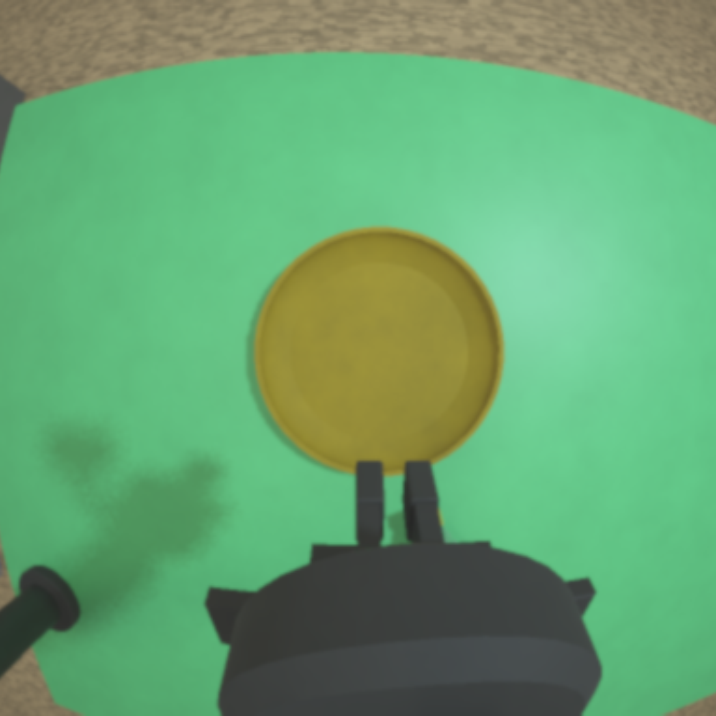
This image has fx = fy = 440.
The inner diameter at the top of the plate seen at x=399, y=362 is 20.0 centimeters.
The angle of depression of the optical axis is 88 degrees.
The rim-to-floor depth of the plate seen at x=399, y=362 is 2.1 centimeters.
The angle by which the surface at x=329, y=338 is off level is 0 degrees.
